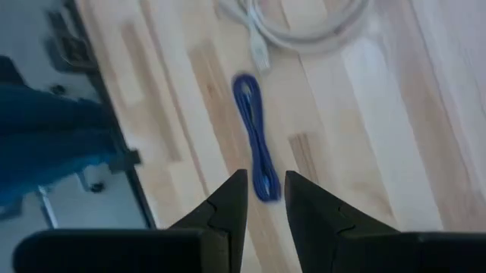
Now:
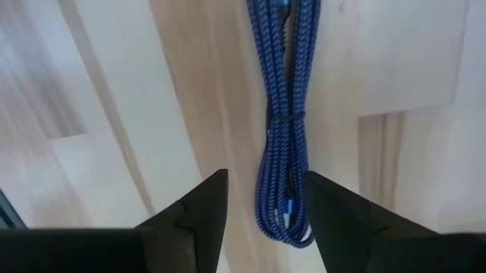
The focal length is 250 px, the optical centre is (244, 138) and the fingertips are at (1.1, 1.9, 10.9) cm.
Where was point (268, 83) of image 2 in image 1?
[246, 127]
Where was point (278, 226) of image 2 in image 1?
[263, 195]
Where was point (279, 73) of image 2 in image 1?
[250, 125]
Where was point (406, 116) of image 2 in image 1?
[307, 135]
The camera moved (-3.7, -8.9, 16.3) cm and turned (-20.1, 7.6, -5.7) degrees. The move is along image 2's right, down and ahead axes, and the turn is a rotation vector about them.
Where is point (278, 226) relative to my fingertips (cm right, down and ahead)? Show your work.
Same point in image 1: (263, 195)
Lens distortion: small
Without the rotation = (263, 195) rotated by (20.1, -7.6, 5.7) degrees = (228, 106)
Shift in y = 106 − 226 = -120 px
Pixels from centre = 106 − 138 = -32 px
Depth = (focal length × move down − pixels from centre × move ahead) ÷ shift = (250 × (-8.9) − (-32) × 16.3) ÷ (-120) = (-2225 − (-521.6)) ÷ (-120) = -1703.4 ÷ (-120) = 14.2 cm
Right of the camera = (x − centre x) × depth ÷ focal length = (278 − 244) × 14.2 ÷ 250 = 1.9 cm
Down from the camera = (y − centre y) × depth ÷ focal length = (226 − 138) × 14.2 ÷ 250 = 5.0 cm
From the fingertips = (right, down, depth) − fingertips = (1.9, 5.0, 14.2) − (1.1, 1.9, 10.9) = (0.8, 3.1, 3.3) cm
Would closing now pinch that exact spot? no
